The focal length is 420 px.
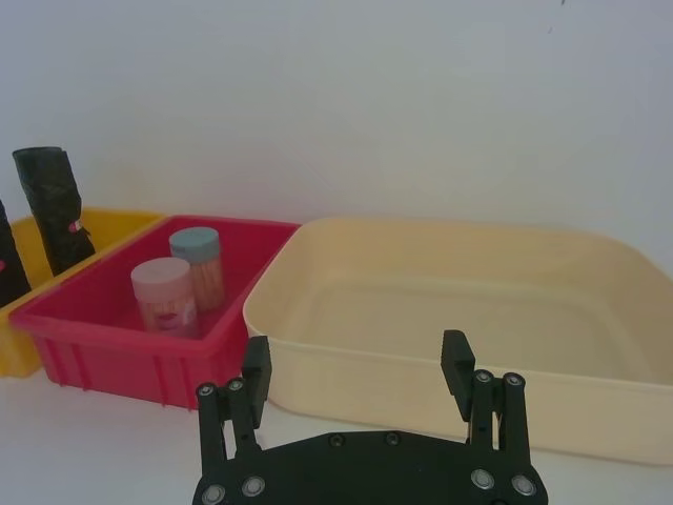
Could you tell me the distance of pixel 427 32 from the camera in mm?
438

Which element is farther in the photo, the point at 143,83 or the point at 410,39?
the point at 143,83

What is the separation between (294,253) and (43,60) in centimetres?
44.5

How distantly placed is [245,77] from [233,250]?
0.693 ft

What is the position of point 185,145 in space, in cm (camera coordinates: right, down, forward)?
(-20.3, -14.2, 55.5)

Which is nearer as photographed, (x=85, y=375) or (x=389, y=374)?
(x=389, y=374)

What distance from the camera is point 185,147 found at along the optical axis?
0.56 meters

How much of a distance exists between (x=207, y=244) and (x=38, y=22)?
0.40 meters

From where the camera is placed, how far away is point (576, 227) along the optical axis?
492 mm

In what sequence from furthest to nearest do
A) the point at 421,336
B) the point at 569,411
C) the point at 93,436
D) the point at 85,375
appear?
1. the point at 421,336
2. the point at 85,375
3. the point at 93,436
4. the point at 569,411

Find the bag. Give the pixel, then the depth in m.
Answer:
(51, 206), 0.445 m

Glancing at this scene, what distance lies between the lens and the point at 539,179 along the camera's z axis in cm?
47.8

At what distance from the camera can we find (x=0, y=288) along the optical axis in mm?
384

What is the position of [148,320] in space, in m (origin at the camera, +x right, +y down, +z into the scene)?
(-0.164, 0.060, 0.361)

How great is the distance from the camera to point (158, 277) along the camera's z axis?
354 mm

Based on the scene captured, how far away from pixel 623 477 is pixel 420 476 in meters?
0.26

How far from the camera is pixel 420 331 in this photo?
42.1 centimetres

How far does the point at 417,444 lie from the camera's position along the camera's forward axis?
11.1cm
